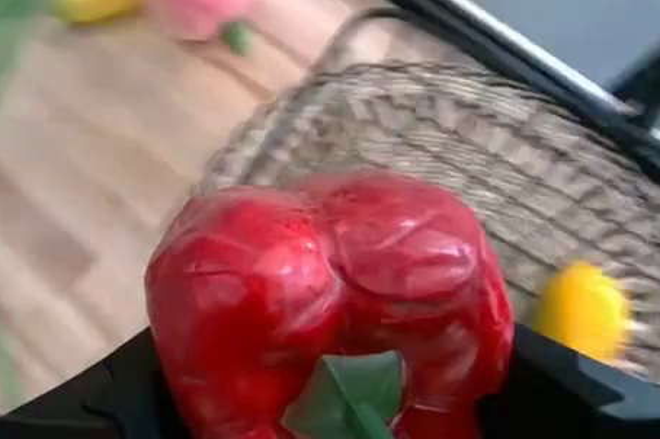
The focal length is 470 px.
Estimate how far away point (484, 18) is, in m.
0.40
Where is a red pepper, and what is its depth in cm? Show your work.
Location: (339, 265)
Edges: (155, 338), (511, 332)
Span in the image = √((511 − 155)² + (338 − 332)²) = 356 px
Physical span ≈ 5.6 cm
Depth = focal length × physical span / span in the image = 470 × 5.6 / 356 = 7.4 cm
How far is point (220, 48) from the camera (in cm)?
39.9
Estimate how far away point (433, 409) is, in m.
0.08
